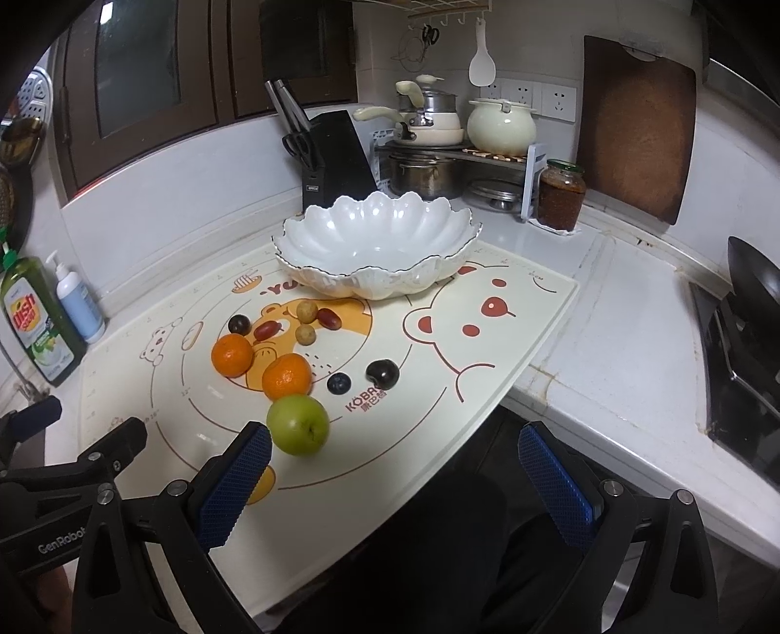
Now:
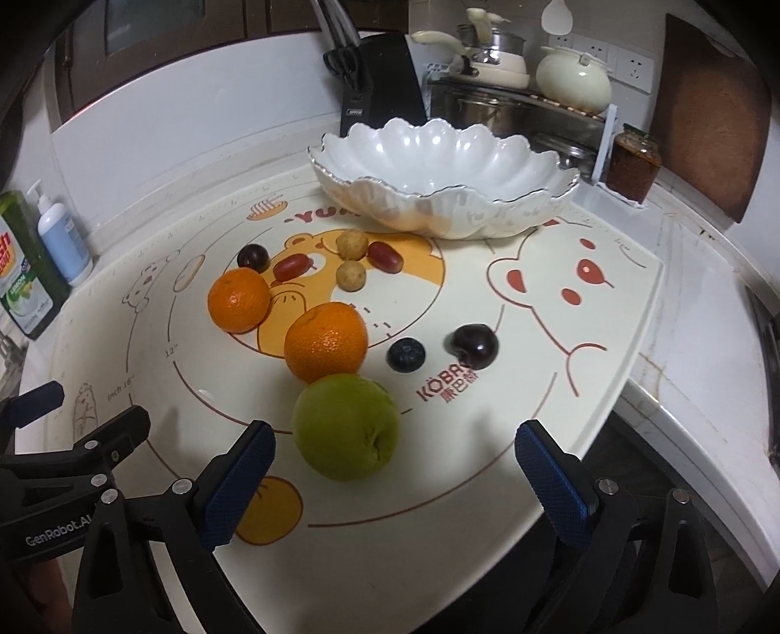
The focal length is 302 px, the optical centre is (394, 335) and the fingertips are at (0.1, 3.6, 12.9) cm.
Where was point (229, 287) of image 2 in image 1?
[225, 347]
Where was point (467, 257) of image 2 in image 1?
[390, 311]
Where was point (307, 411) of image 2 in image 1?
[273, 415]
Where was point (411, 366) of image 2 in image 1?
[341, 390]
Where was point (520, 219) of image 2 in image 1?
[425, 278]
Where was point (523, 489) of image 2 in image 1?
[412, 464]
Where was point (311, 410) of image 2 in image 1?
[275, 414]
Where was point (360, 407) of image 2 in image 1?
[302, 410]
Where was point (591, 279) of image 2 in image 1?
[493, 313]
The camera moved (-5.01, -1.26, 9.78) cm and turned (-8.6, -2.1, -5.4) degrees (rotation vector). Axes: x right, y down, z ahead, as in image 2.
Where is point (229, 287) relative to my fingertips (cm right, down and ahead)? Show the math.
Same point in image 1: (225, 347)
Lens distortion: too large to triangulate
Depth ~ 17.6 cm
Right of the camera ~ -10.9 cm
Down from the camera ~ -3.1 cm
Offset = (right, down, depth) - fingertips = (-10.9, -3.1, 17.6) - (0.1, 3.6, 12.9) = (-11.0, -6.7, 4.7) cm
If I closed now, would that point be between the fingertips? no
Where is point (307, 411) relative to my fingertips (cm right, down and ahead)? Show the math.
Same point in image 1: (273, 415)
Lens distortion: too large to triangulate
Depth ~ 11.7 cm
Right of the camera ~ -3.5 cm
Down from the camera ~ 3.1 cm
Offset = (right, down, depth) - fingertips = (-3.5, 3.1, 11.7) - (0.1, 3.6, 12.9) = (-3.6, -0.5, -1.2) cm
If I closed now, would that point be between the fingertips? maybe
